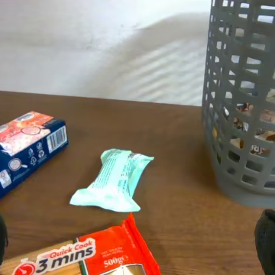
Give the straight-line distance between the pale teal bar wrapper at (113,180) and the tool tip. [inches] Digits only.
8.6
